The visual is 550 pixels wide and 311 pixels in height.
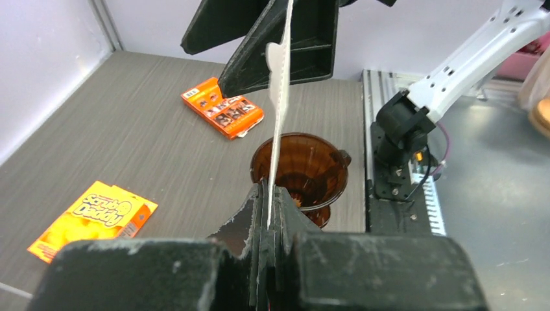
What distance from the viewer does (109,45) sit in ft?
2.660

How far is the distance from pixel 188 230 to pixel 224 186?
10.4 cm

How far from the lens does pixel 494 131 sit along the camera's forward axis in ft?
2.094

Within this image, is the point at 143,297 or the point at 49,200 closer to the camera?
the point at 143,297

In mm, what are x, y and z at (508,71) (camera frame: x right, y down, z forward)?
(631, -229, 750)

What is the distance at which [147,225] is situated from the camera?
47.6cm

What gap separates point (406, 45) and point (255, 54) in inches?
25.63

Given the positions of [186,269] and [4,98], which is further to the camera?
[4,98]

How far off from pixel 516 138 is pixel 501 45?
1.128ft

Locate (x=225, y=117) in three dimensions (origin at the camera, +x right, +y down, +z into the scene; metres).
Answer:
(-0.108, -0.084, 0.610)

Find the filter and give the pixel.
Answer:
[279, 103]

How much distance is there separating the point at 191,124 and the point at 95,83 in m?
0.304

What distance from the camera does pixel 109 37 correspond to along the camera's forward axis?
0.799m

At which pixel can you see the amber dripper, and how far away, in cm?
[303, 167], 35.8 cm

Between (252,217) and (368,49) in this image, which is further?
(368,49)

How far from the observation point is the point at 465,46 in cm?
42.6

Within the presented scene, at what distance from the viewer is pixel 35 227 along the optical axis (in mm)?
466

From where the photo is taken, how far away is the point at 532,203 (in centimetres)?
52.1

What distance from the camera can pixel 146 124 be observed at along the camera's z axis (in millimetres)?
622
